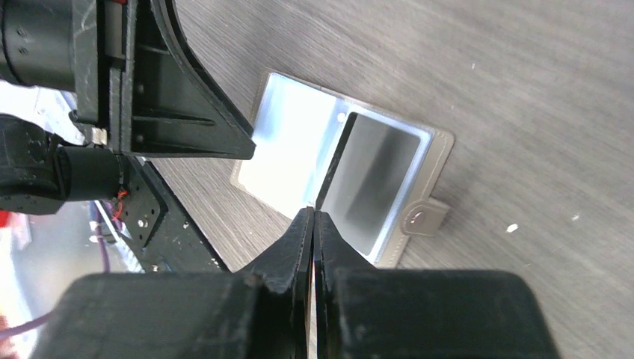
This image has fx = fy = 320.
In the real scene, pixel (x=465, y=137) and pixel (x=83, y=237) are separated by 525 mm, point to point.
The distance between the camera and pixel (x=262, y=173) comes out to 269 mm.
Between pixel (x=236, y=259) and pixel (x=83, y=237), the one closer to the camera is pixel (x=236, y=259).
Of the two, pixel (x=275, y=226) and pixel (x=414, y=51), the farther is pixel (x=275, y=226).
Pixel (x=287, y=105) has a depth from the camera of 252 mm.
